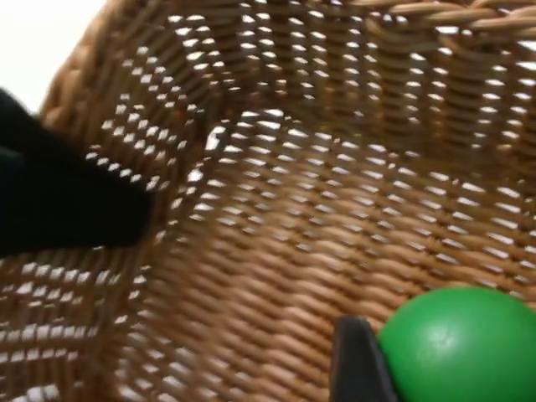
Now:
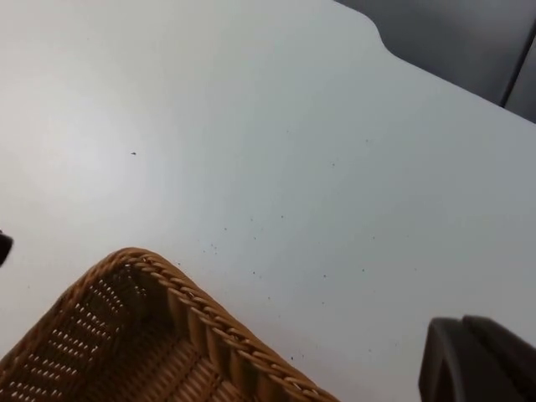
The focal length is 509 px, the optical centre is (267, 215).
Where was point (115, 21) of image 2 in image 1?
out of view
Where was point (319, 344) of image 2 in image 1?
out of view
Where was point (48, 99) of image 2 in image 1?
out of view
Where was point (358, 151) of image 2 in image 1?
out of view
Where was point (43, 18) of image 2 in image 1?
out of view
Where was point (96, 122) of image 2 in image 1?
out of view
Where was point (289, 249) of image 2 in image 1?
out of view
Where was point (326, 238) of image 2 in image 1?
out of view
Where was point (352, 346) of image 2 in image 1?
out of view
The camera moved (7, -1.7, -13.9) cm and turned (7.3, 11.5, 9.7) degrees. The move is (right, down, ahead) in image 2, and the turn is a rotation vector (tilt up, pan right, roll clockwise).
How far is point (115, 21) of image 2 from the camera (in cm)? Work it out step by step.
Match in image 1: out of view, so can't triangulate
Depth by eye ≈ 58.0 cm
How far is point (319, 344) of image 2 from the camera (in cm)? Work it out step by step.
Match in image 1: out of view, so can't triangulate
Depth by eye ≈ 39.2 cm
